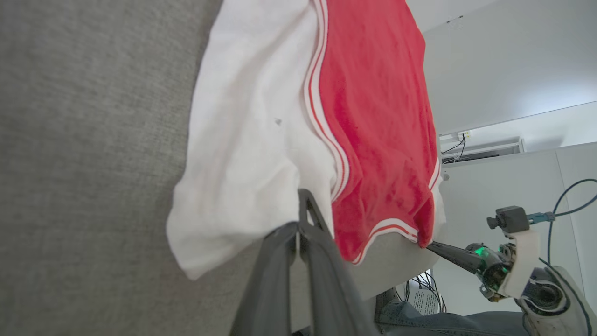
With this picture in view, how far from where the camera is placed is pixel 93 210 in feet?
0.252

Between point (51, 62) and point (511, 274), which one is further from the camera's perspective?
point (511, 274)

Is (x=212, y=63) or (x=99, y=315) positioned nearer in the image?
(x=99, y=315)

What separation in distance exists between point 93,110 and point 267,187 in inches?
2.69

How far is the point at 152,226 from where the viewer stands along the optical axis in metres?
0.089

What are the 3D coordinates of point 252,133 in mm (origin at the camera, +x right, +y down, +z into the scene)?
(-20, -13, 103)

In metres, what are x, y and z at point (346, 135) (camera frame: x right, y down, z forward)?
(0.037, -0.020, 0.172)

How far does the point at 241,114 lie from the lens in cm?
10.6

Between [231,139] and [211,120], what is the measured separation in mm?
14

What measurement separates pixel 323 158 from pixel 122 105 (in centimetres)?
10.0

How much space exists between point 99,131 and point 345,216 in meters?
0.146

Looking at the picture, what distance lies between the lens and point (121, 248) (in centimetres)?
8.2

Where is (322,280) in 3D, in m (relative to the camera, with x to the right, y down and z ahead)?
(0.007, 0.032, 0.062)

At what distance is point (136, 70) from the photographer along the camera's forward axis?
0.279 feet

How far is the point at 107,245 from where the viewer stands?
79mm

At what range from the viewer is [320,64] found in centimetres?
15.1

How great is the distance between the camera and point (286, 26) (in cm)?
13.0

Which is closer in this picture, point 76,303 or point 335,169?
point 76,303

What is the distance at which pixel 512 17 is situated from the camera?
0.655 m

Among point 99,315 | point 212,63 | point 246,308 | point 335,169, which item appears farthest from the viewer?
point 335,169

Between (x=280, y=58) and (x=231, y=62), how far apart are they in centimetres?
2.7

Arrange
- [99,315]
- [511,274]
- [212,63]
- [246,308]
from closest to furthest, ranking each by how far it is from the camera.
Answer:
[246,308] → [99,315] → [212,63] → [511,274]

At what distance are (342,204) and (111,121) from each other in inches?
5.39
